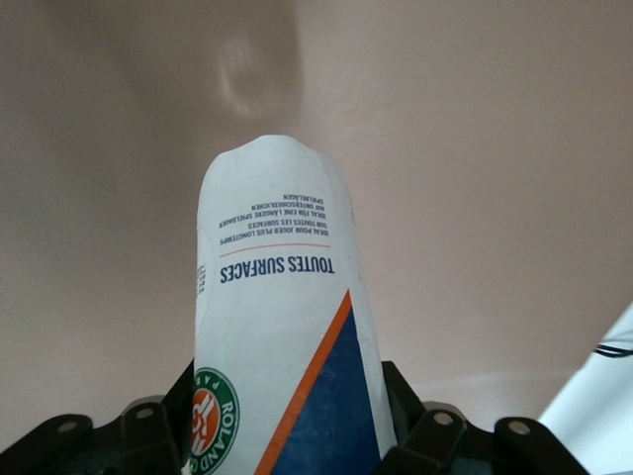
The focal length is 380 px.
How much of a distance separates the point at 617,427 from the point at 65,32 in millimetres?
1102

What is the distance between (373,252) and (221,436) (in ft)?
0.87

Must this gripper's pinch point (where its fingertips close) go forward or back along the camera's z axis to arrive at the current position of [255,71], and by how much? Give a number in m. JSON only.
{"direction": "forward", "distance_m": 0.069}

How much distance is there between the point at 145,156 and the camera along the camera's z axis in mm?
262

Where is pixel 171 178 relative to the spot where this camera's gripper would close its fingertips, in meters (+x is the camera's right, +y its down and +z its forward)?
(-0.097, -0.108, 0.112)

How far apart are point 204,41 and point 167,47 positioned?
2.1cm

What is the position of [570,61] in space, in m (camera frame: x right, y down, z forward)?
(0.166, -0.119, 0.251)

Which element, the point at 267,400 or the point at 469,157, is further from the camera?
the point at 469,157

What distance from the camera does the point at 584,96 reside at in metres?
0.27

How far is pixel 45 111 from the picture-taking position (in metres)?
0.23

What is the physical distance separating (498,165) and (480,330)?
0.25 metres

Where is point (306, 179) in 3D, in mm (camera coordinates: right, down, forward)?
(-5, -23, 142)

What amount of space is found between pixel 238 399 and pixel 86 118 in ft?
0.72

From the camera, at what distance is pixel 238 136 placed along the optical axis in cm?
26.0

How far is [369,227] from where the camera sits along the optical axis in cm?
33.2

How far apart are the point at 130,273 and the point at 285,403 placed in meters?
0.28

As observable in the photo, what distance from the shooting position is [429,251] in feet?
1.19

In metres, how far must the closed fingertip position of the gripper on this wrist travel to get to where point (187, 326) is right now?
0.27

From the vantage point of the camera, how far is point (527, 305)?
0.45m

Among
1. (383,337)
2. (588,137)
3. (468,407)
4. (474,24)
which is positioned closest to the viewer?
(474,24)

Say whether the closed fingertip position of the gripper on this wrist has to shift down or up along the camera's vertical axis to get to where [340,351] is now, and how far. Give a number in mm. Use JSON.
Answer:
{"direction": "up", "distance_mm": 29}

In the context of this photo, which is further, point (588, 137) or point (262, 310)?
point (588, 137)

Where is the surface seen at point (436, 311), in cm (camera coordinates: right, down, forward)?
(13.2, 7.8, 43.2)

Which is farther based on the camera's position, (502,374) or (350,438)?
(502,374)

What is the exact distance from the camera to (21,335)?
0.38 m

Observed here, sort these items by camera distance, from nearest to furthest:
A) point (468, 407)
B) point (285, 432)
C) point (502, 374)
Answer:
point (285, 432) < point (502, 374) < point (468, 407)

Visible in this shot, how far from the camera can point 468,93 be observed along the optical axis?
0.26 meters
